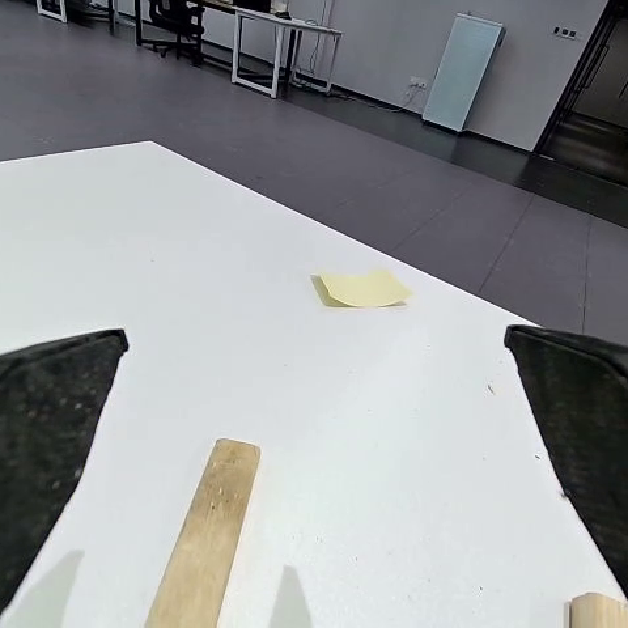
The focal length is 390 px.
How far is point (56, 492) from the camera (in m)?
0.073
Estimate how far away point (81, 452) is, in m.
0.080
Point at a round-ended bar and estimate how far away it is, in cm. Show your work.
Position in the image: (206, 537)
Edges: (180, 529), (236, 548)
Apparent size = sqrt((236 - 180)^2 + (548 - 529)^2) = 59 px
Real size: about 2.5 cm
Depth = focal length * real size / apparent size = 390 * 2.5 / 59 = 16.5 cm
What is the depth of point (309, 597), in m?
0.169
